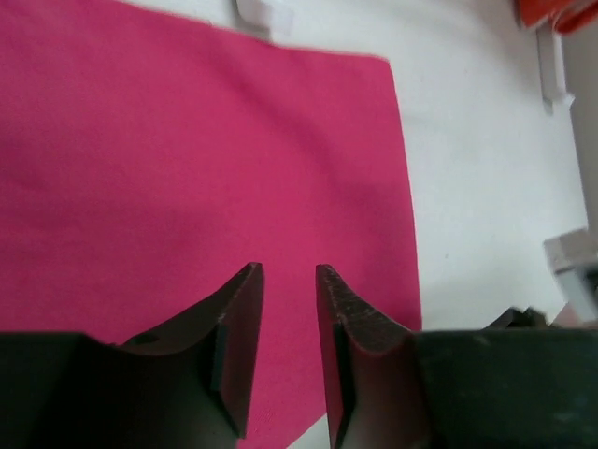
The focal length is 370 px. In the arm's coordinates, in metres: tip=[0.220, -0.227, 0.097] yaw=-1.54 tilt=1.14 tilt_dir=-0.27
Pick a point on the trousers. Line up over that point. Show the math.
Trousers: at (187, 140)
Spot straight below the gripper: (220, 276)
Error right in the image ≈ -0.023 m
Error up in the image ≈ 0.080 m
Image right, in the arm's axes = (cos(yaw), sin(yaw)) = (cos(-1.54), sin(-1.54)) = (0.031, -1.000)
Image up, in the arm's axes = (-sin(yaw), cos(yaw)) = (1.000, 0.031)
Move = error right * image right + error up * image up = -0.023 * (0.031, -1.000) + 0.080 * (1.000, 0.031) = (0.079, 0.025) m
Goal = tip + move = (0.220, -0.227) + (0.079, 0.025) = (0.299, -0.202) m
Distance to move = sqrt(0.079^2 + 0.025^2) = 0.083 m
Lined up before the move (within 0.02 m)? 0.083 >= 0.02, so no
